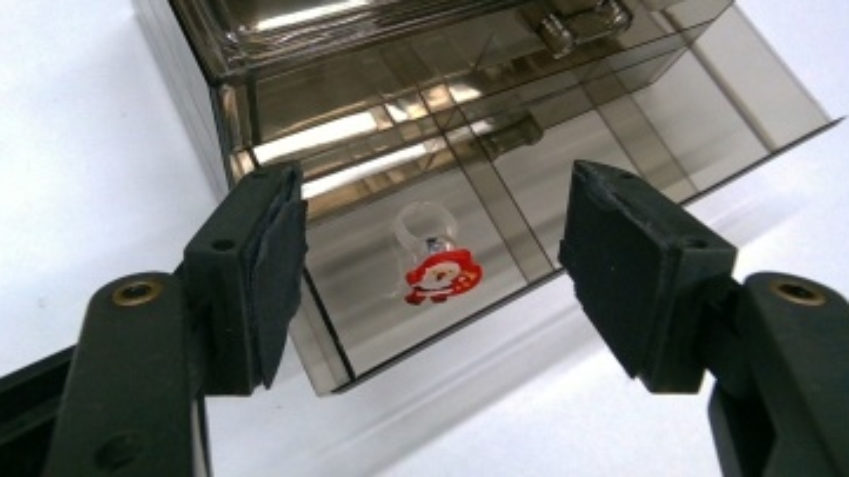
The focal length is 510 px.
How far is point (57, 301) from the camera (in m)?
0.175
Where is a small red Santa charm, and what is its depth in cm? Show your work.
Position in the image: (445, 276)
Edges: (411, 289), (473, 262)
Size in pixels = sqrt((473 - 411)^2 + (289 - 262)^2) = 68 px
True size ≈ 2.1 cm
Depth = focal length * true size / size in pixels = 510 * 2.1 / 68 = 15.8 cm
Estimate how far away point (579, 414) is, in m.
0.191
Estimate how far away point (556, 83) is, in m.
0.209
